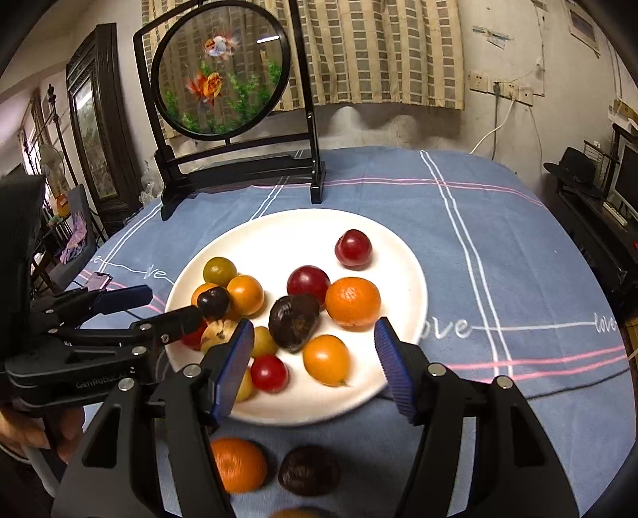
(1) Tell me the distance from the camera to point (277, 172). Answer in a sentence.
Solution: That's 45.0 centimeters.
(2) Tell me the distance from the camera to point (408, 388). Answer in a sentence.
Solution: That's 7.1 centimeters.
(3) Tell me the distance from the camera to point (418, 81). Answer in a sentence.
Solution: That's 61.9 centimeters.
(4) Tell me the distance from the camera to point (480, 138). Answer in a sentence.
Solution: That's 78.1 centimeters.
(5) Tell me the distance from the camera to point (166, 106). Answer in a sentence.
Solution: That's 36.3 centimeters.
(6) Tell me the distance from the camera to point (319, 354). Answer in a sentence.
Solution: That's 16.1 centimeters.
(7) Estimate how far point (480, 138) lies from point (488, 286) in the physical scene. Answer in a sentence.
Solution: I'd say 95.5 centimeters.
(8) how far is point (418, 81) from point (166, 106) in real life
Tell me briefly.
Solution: Estimated: 76.6 centimeters.
